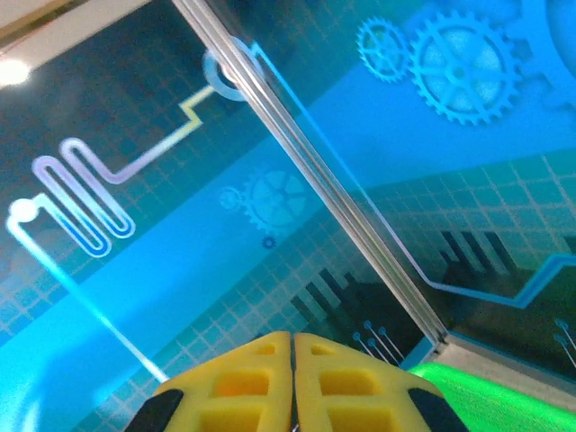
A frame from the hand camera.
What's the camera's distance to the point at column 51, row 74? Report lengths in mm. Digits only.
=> 611
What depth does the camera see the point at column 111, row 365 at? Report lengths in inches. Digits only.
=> 25.2
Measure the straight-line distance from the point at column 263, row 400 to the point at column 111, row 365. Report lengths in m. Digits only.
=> 0.705
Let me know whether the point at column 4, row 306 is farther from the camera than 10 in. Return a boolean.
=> True
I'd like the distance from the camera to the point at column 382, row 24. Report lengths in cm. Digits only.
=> 40.3
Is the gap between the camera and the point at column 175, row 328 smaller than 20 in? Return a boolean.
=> False
